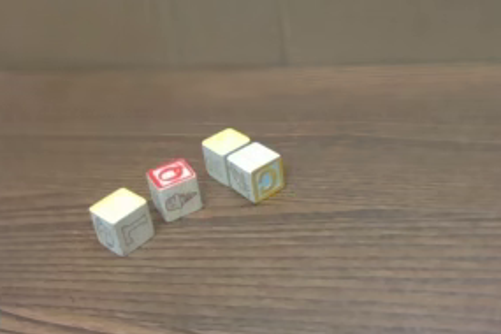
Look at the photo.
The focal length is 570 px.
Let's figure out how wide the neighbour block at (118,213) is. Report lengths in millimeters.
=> about 38 mm
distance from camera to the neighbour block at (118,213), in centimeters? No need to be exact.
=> about 38 cm
